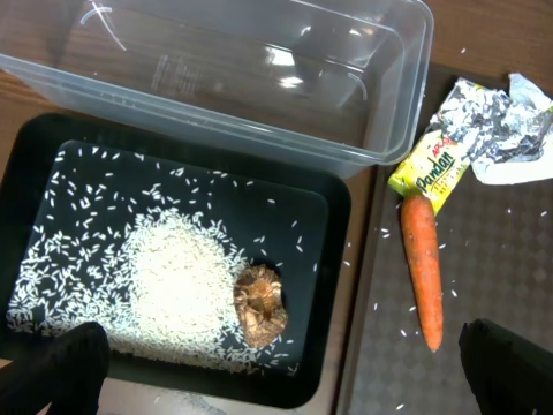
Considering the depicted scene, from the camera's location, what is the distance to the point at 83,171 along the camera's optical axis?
1.089ft

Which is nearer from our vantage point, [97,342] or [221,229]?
[97,342]

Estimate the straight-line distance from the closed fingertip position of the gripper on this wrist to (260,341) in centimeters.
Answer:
21.9

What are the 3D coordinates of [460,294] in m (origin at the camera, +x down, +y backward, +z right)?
(0.080, -0.336, 0.168)

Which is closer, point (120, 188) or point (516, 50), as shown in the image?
point (120, 188)

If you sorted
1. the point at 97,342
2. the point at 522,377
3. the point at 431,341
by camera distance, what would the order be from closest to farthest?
1. the point at 522,377
2. the point at 97,342
3. the point at 431,341

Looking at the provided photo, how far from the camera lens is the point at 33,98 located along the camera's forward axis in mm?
343

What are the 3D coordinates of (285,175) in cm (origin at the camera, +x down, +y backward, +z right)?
(-2.8, -33.0, 0.8)

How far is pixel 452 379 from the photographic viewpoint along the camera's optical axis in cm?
32.5

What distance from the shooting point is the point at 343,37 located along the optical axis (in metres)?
0.326

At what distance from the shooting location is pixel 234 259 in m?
0.328

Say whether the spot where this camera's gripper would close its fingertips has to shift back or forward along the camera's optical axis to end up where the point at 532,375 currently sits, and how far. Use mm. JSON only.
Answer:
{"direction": "back", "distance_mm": 27}

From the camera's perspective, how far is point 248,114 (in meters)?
0.351

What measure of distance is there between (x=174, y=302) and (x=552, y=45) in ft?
1.519

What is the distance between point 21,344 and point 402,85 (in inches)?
14.33

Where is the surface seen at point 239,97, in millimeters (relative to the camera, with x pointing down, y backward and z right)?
(-103, -353, -35)

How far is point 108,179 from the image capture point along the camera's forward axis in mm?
332

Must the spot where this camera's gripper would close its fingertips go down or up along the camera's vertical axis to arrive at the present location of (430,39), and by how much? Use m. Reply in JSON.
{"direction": "up", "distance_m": 0.156}

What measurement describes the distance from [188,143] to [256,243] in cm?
10.4

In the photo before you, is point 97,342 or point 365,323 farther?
point 365,323

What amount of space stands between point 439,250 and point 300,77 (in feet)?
0.687

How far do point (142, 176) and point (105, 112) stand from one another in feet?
0.201

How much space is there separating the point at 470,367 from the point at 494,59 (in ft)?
1.286

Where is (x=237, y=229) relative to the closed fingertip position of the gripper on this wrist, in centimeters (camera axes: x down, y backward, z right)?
(-1.4, -23.7, -3.5)

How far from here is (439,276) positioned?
1.108ft

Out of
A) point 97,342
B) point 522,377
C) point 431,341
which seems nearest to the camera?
point 522,377

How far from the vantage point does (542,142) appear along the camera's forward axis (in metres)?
0.311
